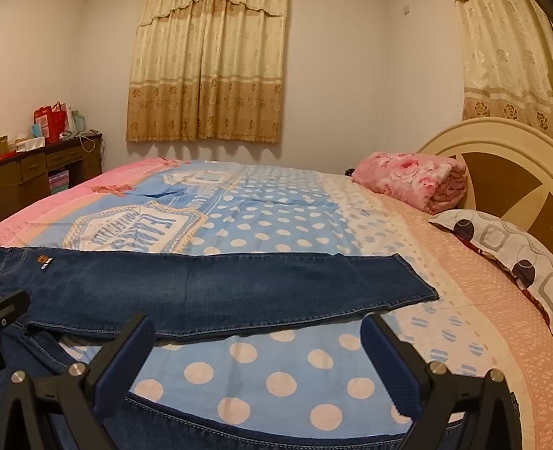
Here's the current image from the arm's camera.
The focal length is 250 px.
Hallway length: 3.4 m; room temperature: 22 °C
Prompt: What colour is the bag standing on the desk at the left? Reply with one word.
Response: Red

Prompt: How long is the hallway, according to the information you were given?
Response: The hallway is 3.4 m long.

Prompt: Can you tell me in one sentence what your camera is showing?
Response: My camera shows a bedroom where a pair of dark blue jeans is spread out on a large bed, with my gripper's fingers at the bottom of the view.

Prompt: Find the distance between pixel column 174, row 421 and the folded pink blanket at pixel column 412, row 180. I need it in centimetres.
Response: Close to 115.1 centimeters.

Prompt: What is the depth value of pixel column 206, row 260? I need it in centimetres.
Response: The camera is 41.9 centimeters from pixel column 206, row 260.

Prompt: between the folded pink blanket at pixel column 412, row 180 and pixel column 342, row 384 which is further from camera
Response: The folded pink blanket at pixel column 412, row 180 is further.

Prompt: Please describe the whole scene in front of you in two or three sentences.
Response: I'm looking at a bed with a patterned sheet, with denim trousers laid across it and a folded floral blanket and a pillow near the curved headboard. Behind it are pale walls with patterned curtains, and a wooden desk with a bag and other items on it stands on the left. The two fingers of my gripper reach in from the lower corners.

